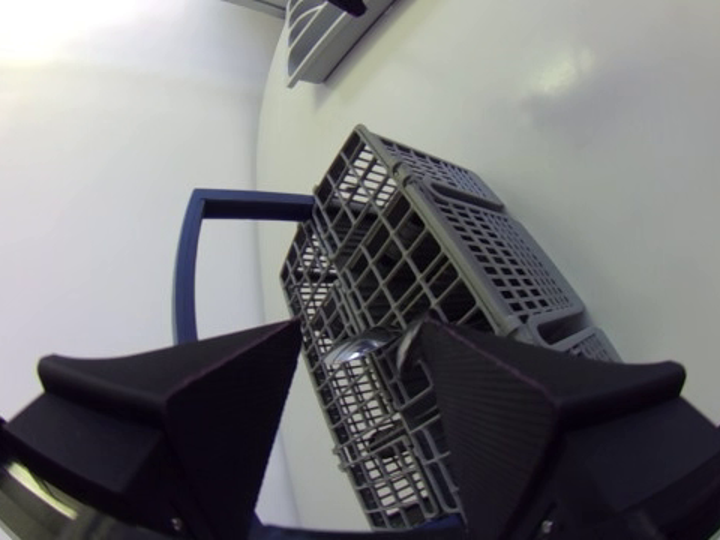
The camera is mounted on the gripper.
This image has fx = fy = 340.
I wonder if the point at column 345, row 60 is further away from the camera than the spoon bowl seen at column 351, row 353. yes
I wonder if the point at column 626, row 209 is further away from the camera than the basket seen at column 452, row 239. yes
I wonder if the point at column 216, row 186 is further away from the camera than the point at column 432, row 399. yes
